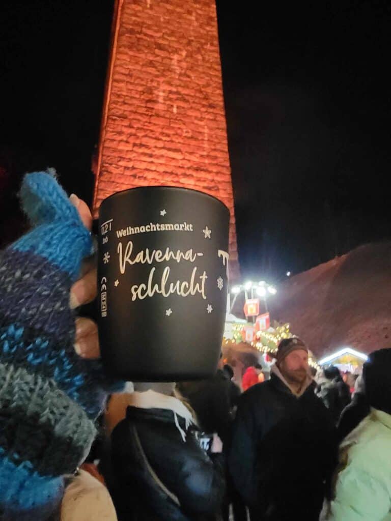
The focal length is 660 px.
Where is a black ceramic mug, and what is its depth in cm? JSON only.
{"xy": [161, 283], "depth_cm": 35.8}
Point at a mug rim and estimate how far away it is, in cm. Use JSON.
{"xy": [165, 186], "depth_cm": 35.8}
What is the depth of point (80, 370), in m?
0.370
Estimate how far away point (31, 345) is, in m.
0.358
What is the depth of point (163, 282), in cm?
35.8
